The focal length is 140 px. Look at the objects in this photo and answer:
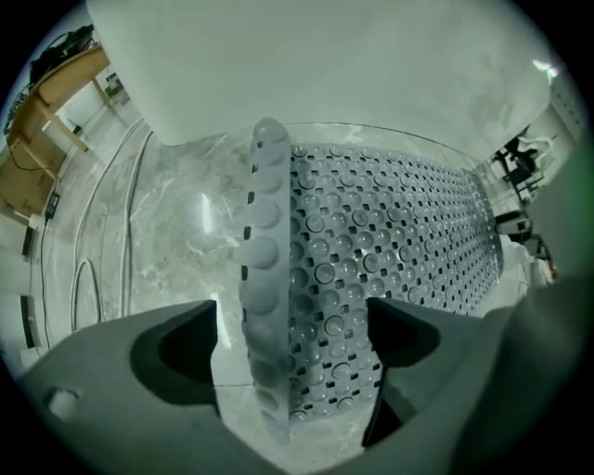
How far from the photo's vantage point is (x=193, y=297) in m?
0.137
